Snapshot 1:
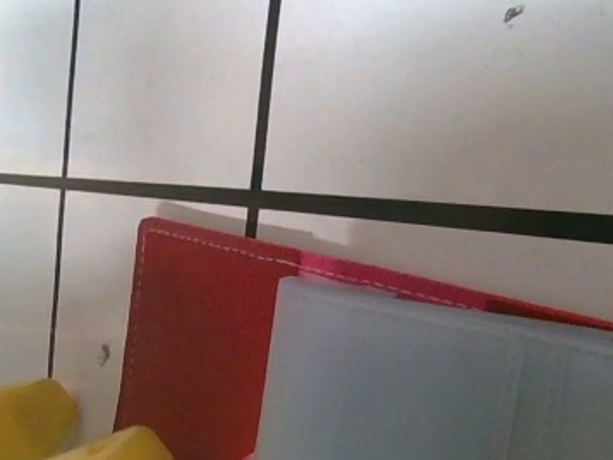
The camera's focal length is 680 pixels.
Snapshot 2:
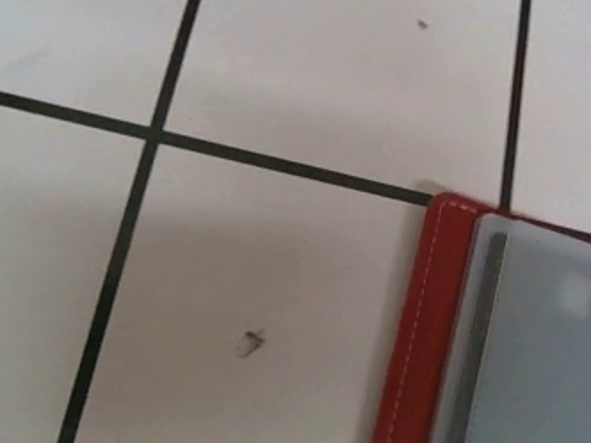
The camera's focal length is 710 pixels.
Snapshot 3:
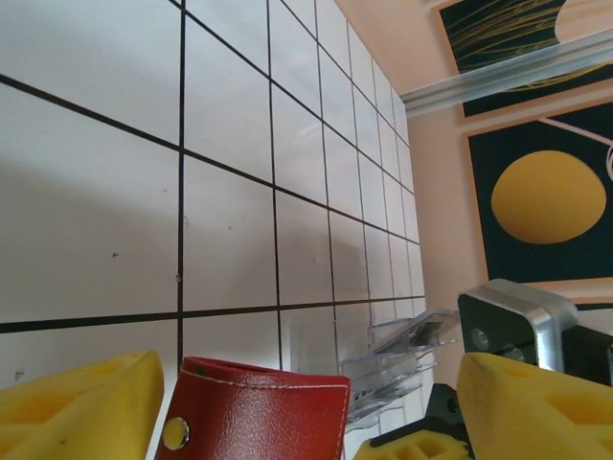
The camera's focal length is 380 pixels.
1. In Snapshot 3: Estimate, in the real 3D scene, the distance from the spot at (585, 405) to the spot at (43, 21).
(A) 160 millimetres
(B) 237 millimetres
(B)
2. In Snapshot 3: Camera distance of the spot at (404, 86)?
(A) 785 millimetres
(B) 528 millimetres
(A)
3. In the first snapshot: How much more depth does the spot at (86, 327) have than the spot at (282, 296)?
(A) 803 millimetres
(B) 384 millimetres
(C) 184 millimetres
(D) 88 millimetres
(D)
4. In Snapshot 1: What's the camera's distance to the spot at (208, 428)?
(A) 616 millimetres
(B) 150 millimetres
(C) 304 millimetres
(B)
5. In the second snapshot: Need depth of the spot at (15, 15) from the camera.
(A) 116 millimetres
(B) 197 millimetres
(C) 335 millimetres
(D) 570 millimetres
(B)
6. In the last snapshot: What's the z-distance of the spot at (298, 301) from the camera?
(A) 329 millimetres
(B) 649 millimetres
(A)
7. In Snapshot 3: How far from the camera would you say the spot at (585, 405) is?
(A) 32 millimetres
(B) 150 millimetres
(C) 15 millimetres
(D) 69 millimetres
(D)
